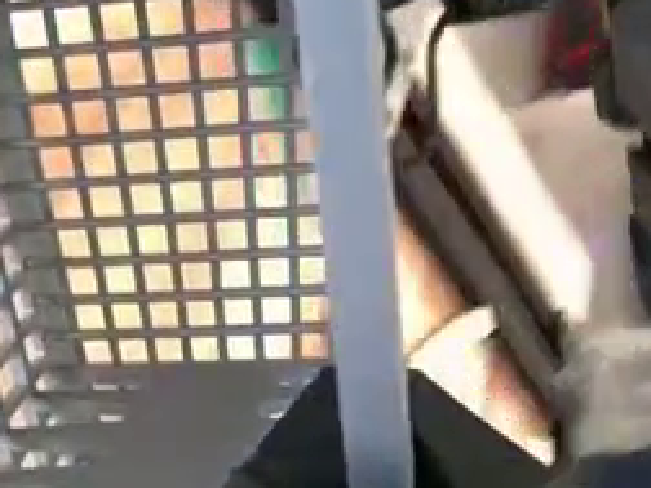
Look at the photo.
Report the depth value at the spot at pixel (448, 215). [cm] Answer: 51.4cm
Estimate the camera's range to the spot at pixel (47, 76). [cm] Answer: 26.1cm
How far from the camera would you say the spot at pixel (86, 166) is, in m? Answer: 0.272m
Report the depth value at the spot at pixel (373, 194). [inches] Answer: 2.5in
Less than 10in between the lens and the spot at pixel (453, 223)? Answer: no
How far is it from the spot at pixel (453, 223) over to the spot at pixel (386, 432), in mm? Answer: 453mm
